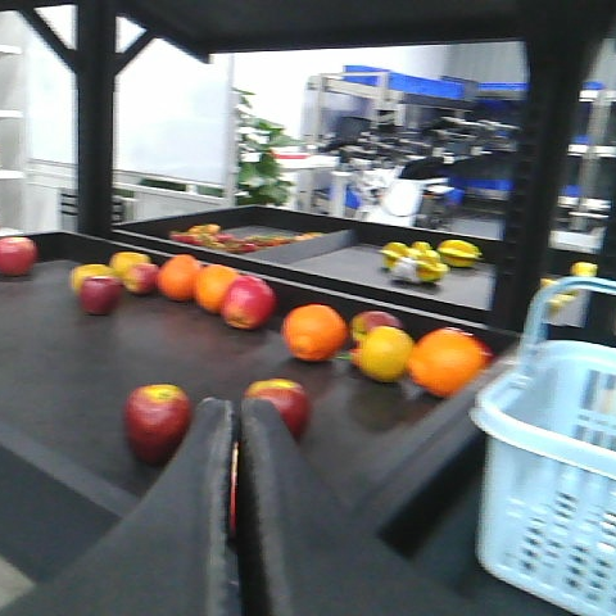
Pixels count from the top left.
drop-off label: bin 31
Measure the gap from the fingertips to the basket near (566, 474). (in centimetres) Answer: 43.6 centimeters
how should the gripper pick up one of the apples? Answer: Close gently around its widest part with just enough force to hold it, so the skin doesn't bruise.
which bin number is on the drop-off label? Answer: The drop-off label says bin 31.
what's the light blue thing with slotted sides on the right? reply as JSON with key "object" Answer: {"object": "plastic basket"}
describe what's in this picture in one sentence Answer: A dark gripper points at a black display shelf with apples, oranges and other fruit on it, with a light blue basket at the right and cluttered shelving in the background.
